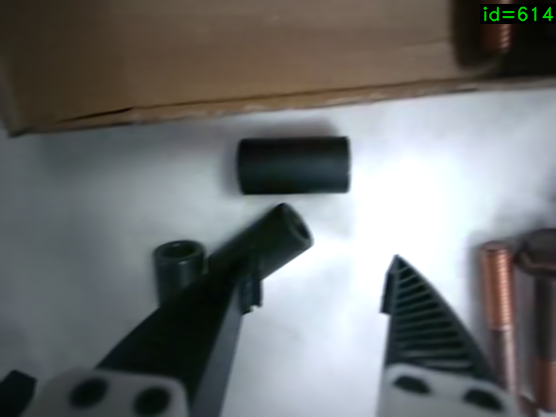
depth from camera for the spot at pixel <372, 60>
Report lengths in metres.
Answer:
0.124
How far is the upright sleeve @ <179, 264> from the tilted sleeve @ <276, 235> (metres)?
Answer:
0.036
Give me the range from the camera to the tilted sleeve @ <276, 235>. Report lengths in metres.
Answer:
0.135
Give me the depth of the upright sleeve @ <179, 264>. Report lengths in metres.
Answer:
0.138
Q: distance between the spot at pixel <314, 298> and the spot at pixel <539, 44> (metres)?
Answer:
0.110
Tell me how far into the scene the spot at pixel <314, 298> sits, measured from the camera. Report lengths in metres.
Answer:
0.149
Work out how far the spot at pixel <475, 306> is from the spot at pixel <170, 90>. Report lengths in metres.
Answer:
0.135
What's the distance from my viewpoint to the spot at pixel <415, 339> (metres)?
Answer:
0.091
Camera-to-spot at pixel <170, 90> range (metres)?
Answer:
0.132
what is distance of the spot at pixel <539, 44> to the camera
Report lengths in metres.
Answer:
0.116
